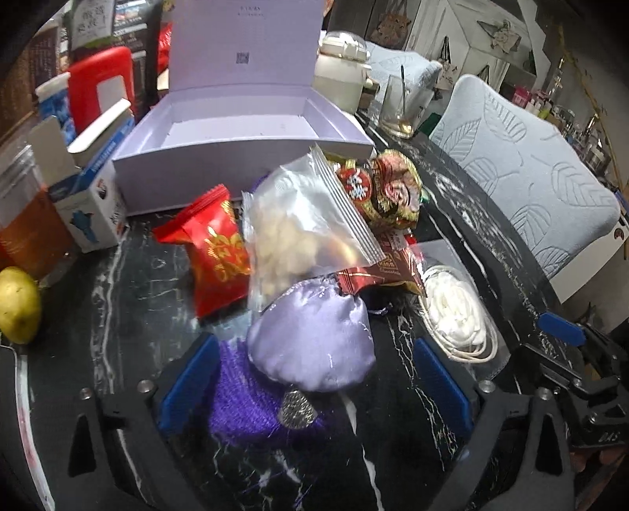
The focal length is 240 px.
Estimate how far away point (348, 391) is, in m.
0.122
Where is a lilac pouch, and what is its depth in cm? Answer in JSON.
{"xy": [315, 346], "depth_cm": 10.1}
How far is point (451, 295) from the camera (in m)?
0.156
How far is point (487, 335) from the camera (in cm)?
14.7
